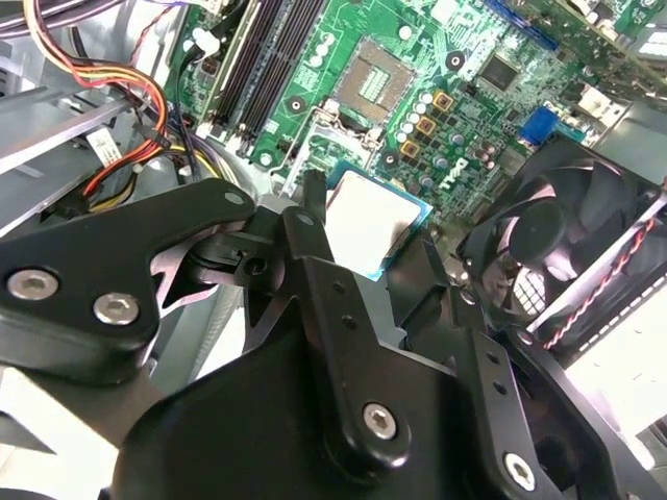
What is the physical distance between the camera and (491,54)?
0.259 metres

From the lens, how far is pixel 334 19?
24.9cm

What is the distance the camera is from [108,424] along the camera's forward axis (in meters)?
0.059

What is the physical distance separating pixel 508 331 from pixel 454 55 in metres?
0.204

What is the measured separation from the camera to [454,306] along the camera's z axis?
11.6cm

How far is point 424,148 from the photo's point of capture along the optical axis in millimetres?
290

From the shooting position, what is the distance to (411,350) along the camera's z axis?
0.123 m

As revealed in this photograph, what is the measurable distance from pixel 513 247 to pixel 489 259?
2.5cm

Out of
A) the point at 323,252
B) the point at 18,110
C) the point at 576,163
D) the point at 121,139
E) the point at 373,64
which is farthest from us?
the point at 121,139

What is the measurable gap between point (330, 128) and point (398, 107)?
0.047 metres

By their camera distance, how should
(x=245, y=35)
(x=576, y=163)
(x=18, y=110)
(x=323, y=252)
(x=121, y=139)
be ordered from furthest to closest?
(x=121, y=139)
(x=245, y=35)
(x=576, y=163)
(x=18, y=110)
(x=323, y=252)

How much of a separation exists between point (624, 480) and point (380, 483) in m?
0.055

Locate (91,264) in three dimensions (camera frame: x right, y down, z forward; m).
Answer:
(-0.041, 0.003, 0.070)

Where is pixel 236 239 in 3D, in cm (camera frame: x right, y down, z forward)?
(-2.4, -0.2, 10.4)

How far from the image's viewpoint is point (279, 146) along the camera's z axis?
0.286 m

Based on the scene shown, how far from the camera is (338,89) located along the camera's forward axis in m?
0.269

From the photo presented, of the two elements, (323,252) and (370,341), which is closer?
(370,341)

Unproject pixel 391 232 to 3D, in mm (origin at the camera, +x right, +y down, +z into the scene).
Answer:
(21, -5, 151)

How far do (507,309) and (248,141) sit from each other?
195 millimetres

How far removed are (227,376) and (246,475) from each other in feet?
0.052

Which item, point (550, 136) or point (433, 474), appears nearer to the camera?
point (433, 474)

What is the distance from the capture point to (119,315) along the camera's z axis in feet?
0.210

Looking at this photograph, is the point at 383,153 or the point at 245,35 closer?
the point at 245,35
